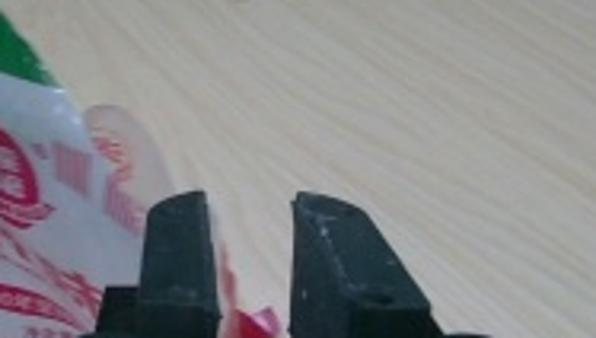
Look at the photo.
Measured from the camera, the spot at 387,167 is 38.3 cm away.
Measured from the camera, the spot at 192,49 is 45.5 cm away.
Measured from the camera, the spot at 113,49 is 45.1 cm away.
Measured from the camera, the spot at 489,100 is 43.3 cm away.
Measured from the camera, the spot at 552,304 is 32.3 cm away.
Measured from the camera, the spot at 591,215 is 36.8 cm away.
